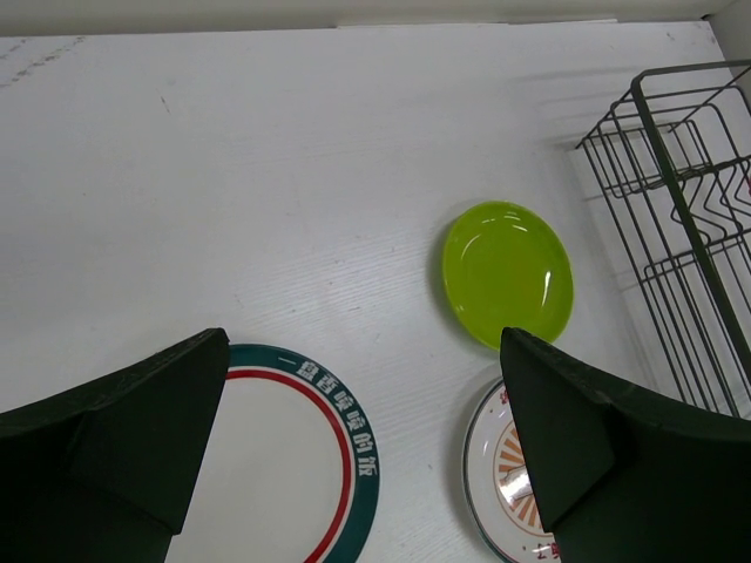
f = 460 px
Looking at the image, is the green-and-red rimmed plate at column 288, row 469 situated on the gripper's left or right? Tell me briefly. Left.
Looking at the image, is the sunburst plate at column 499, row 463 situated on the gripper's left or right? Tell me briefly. Right.
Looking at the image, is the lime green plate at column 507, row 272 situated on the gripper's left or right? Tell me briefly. Right.
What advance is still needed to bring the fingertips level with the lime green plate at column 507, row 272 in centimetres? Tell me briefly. Looks like 21.4 cm.
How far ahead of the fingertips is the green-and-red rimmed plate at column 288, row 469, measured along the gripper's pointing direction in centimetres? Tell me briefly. About 2.8 cm along the axis.
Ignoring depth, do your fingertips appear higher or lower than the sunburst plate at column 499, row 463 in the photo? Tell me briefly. In the photo, the fingertips appear higher than the sunburst plate at column 499, row 463.
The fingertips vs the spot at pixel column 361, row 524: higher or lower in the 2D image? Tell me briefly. The fingertips are higher in the 2D image.
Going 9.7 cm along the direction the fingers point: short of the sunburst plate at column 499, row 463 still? No
